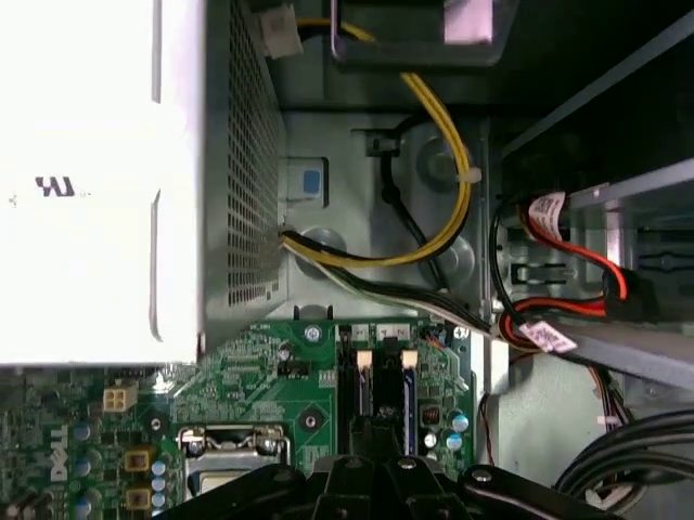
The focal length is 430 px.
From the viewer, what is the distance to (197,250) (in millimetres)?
71

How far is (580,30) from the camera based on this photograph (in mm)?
139

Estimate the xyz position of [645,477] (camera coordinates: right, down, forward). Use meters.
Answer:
(0.112, 0.079, 0.159)

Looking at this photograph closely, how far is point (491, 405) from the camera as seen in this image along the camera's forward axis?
23.1 cm

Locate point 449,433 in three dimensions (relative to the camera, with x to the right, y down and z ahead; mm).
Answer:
(51, 83, 211)

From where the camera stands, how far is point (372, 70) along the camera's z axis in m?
0.08

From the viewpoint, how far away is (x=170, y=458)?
0.21 metres

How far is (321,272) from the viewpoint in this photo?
22.4cm

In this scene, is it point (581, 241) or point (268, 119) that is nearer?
point (268, 119)

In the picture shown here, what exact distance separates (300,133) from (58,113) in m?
0.17

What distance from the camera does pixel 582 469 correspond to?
0.17 meters

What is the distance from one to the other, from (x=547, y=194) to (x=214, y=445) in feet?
0.61

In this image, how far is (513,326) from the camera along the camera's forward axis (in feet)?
0.63

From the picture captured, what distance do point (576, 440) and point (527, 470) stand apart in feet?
0.11

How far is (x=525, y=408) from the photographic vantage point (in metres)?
0.23

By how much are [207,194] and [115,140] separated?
0.02m

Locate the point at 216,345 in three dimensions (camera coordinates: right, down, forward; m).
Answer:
(-0.024, 0.015, 0.080)

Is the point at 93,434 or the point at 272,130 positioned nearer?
the point at 272,130

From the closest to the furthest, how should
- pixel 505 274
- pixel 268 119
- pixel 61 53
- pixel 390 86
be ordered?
pixel 61 53
pixel 268 119
pixel 390 86
pixel 505 274

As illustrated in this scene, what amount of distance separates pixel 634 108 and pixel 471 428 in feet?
0.51

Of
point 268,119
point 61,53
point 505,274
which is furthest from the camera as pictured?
point 505,274

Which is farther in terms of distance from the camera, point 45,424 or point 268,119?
point 45,424
